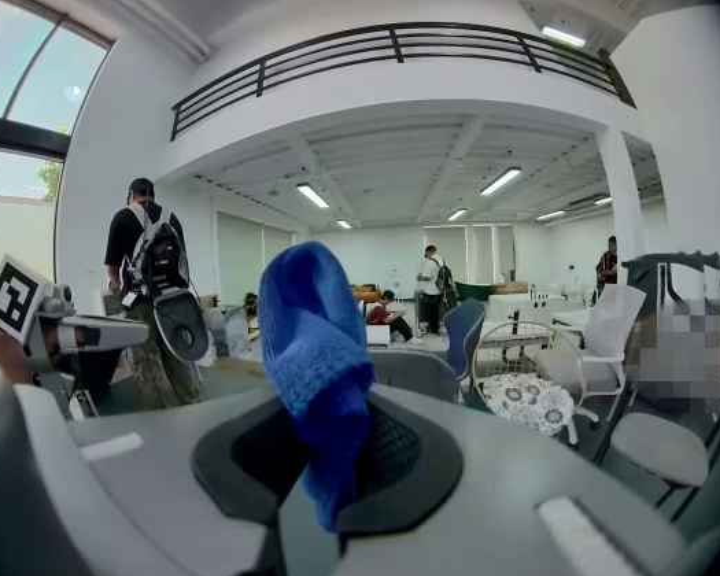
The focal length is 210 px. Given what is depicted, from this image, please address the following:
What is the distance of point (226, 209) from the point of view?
331.8cm

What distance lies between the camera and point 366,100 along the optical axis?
137.7 centimetres

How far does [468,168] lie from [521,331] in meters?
2.909

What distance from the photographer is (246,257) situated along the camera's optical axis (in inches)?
164.56

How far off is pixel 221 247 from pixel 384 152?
3.322 meters

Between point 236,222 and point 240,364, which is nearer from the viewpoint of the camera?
point 240,364

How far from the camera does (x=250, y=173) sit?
9.066ft

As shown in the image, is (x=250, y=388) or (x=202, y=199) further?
(x=202, y=199)

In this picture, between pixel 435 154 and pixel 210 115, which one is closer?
pixel 210 115

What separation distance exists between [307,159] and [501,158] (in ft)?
9.642

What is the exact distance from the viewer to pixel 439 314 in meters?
4.123

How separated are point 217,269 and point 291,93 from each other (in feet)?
9.877

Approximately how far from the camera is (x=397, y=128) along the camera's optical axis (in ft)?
6.766

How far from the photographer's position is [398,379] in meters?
0.640

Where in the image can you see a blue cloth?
(313, 346)

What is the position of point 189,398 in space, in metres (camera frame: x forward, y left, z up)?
(1.230, 1.333, -0.914)

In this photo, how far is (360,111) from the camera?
57.43 inches

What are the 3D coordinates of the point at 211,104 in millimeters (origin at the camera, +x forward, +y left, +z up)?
(1704, 1844, 2388)
